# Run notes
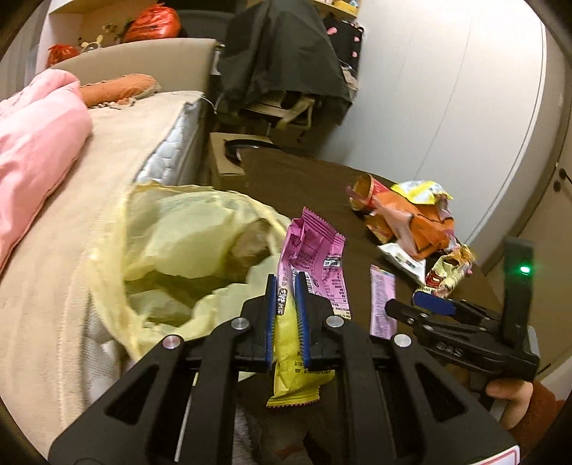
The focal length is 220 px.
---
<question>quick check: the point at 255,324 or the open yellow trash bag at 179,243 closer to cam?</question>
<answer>the point at 255,324</answer>
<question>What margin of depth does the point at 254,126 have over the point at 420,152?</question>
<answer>59.8 cm</answer>
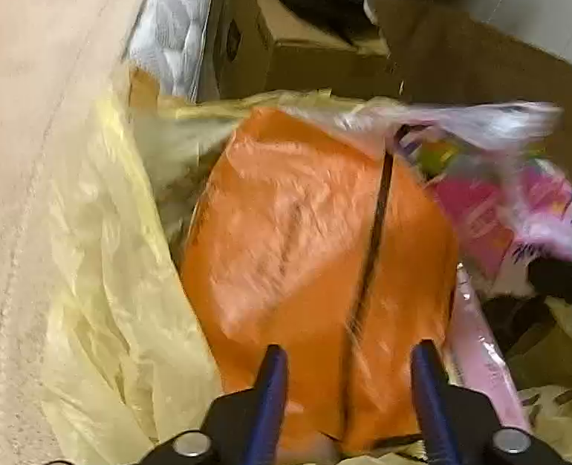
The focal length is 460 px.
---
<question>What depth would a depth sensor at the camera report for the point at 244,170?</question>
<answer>19.0 cm</answer>
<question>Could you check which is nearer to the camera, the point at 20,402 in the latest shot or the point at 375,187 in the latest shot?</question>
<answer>the point at 20,402 in the latest shot</answer>
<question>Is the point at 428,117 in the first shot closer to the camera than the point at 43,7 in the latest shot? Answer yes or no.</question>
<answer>no</answer>
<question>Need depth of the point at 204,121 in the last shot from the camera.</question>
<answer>21.0 cm</answer>
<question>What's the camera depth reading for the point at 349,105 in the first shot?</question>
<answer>103.9 cm</answer>
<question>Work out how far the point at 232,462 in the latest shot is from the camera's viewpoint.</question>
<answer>7.3 cm</answer>
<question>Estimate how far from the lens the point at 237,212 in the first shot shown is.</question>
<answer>28.8 cm</answer>
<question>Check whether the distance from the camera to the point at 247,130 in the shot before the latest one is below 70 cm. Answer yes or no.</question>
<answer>no</answer>
